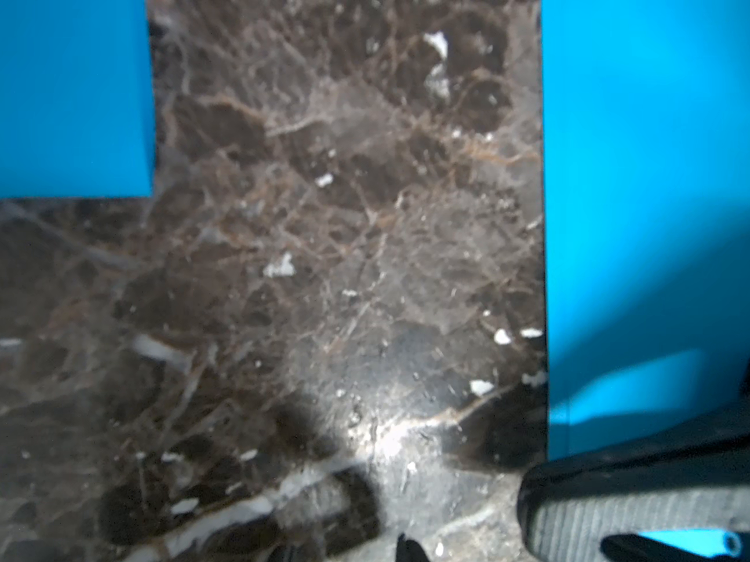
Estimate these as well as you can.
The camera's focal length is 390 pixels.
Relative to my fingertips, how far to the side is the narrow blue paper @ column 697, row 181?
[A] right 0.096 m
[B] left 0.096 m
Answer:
A
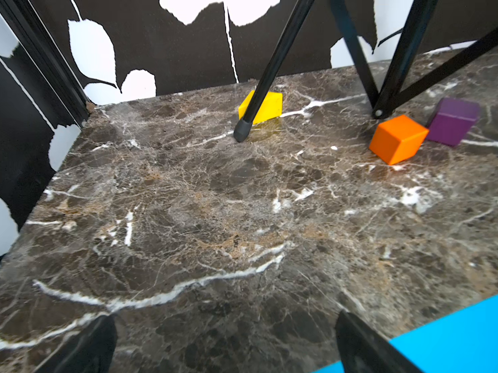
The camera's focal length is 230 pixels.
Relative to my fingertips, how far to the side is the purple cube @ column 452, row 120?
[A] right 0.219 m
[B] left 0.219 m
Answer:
A
